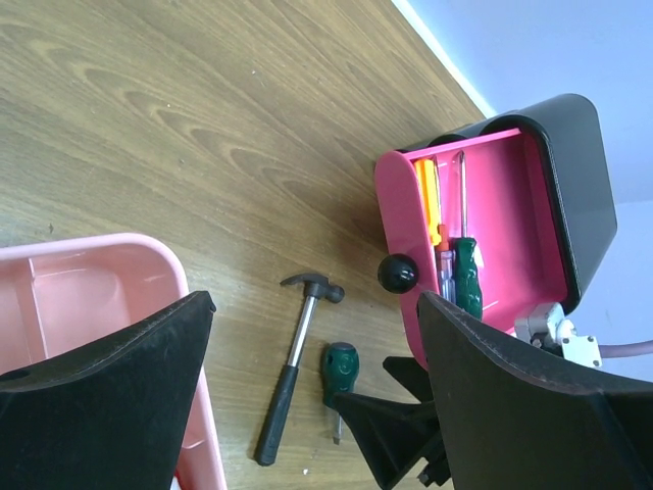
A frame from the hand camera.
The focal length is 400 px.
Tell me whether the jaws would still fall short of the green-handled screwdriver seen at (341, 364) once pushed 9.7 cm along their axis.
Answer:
nope
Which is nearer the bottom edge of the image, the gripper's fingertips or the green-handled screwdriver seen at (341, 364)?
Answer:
The green-handled screwdriver seen at (341, 364) is nearer the bottom of the image than the gripper's fingertips.
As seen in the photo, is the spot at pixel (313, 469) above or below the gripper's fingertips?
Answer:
The spot at pixel (313, 469) appears below the gripper's fingertips in the photo.
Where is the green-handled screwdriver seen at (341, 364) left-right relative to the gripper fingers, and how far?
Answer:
About 1.7 cm right.
